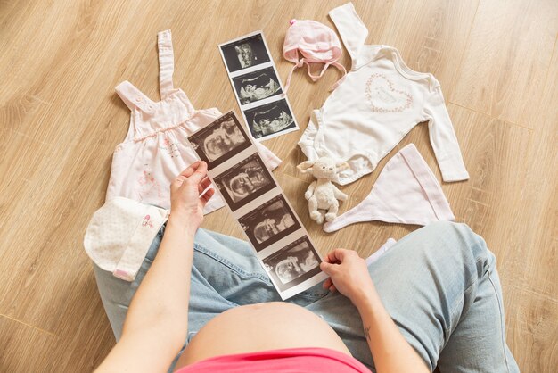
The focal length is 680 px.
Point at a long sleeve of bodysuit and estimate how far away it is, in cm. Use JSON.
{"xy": [444, 137], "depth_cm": 148.3}
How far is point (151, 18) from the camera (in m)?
1.560
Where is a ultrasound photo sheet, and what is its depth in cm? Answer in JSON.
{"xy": [258, 205], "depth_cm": 134.1}
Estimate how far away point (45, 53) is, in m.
1.541
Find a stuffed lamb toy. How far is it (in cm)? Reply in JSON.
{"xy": [323, 188], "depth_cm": 142.2}
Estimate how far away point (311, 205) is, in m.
1.425
